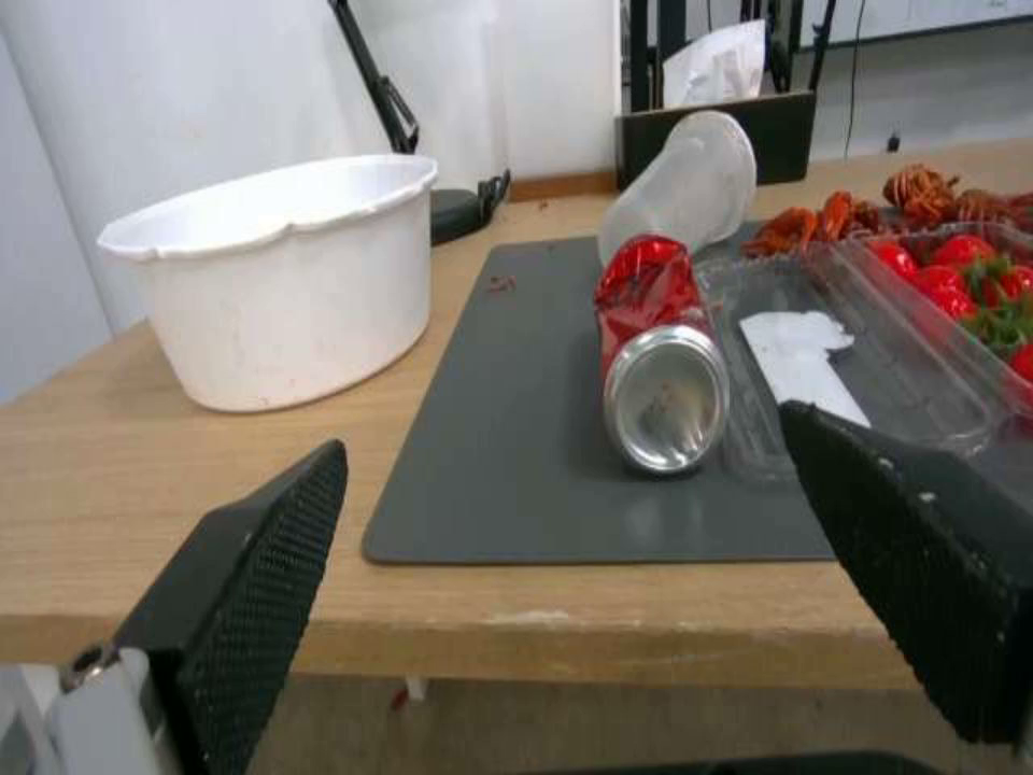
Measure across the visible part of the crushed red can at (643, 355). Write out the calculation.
Real size ≈ 5.1 cm
Edge pixels: (600, 359), (718, 349)
Apparent size = √((718 - 600)² + (359 - 349)²) = 118 px
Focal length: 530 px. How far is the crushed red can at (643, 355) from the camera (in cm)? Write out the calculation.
Distance = focal length · real size / apparent size = 530 · 5.1 / 118 = 22.9 cm
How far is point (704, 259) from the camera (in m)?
0.463
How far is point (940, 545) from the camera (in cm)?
7.3
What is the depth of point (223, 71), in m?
0.787
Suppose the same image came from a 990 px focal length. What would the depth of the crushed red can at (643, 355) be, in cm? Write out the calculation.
Distance = focal length · real size / apparent size = 990 · 5.1 / 118 = 42.8 cm
